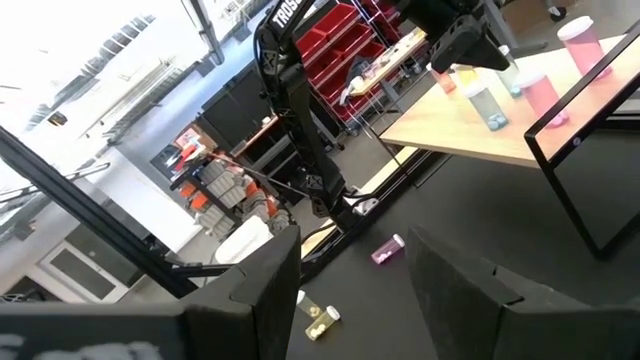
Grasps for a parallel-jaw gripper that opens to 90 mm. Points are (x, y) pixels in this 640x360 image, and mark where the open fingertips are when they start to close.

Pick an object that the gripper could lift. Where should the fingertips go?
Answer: [[373, 265], [405, 236]]

